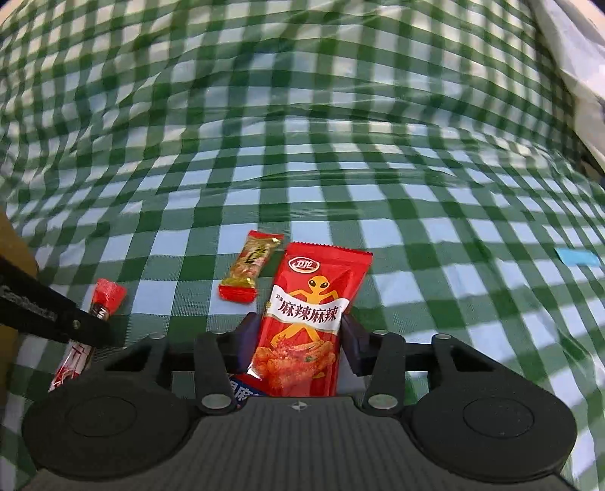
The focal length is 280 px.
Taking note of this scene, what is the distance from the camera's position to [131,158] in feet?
1.120

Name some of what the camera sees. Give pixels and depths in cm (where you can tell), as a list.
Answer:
- small blue scrap (577, 258)
- red spicy snack packet (308, 321): 13.8 cm

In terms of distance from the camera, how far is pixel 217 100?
0.344m

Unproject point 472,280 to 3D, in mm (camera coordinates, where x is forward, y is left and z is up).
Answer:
(191, -135, -21)

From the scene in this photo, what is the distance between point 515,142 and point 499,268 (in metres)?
0.386

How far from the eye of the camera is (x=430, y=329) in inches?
6.42

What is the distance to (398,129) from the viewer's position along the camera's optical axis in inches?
14.64

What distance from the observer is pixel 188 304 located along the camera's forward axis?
179 mm

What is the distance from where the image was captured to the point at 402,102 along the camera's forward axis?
0.365 metres

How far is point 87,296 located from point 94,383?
0.577ft

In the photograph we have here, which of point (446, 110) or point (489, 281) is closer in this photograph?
point (489, 281)

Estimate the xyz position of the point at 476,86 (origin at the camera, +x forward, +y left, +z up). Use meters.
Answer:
(0.353, -0.303, 0.287)

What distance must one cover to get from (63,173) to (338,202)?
0.418 meters

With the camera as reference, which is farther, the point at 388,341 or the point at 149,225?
the point at 149,225

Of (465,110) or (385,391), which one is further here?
(465,110)

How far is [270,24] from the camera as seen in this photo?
0.974 ft

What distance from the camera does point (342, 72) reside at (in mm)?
344

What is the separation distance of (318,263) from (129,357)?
0.119 m
